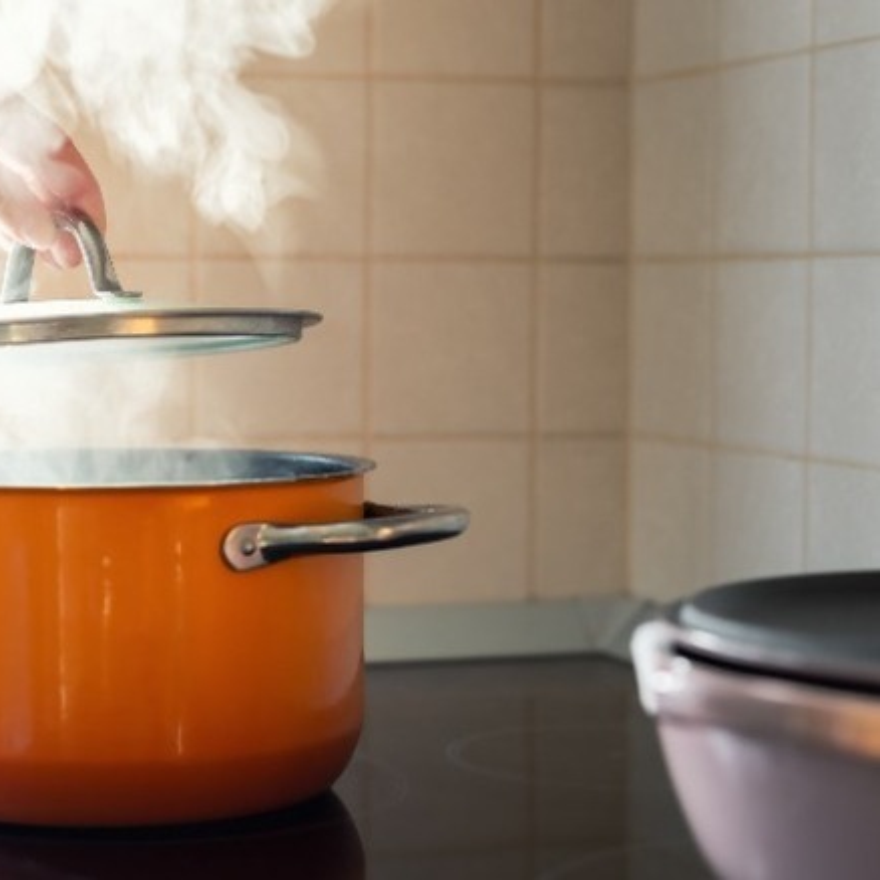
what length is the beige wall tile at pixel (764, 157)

0.3 feet.

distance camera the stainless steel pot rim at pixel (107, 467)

4.7 feet.

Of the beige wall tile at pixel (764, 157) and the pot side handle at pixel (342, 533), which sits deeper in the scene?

The beige wall tile.

